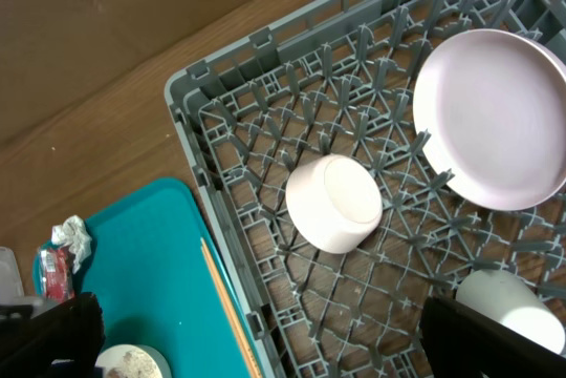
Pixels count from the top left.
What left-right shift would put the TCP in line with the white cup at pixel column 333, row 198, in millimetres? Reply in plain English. It's 75 millimetres to the right.
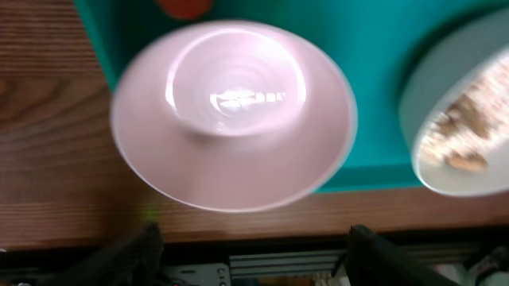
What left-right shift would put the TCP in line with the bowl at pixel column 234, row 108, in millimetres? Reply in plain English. It's 14 millimetres to the left.
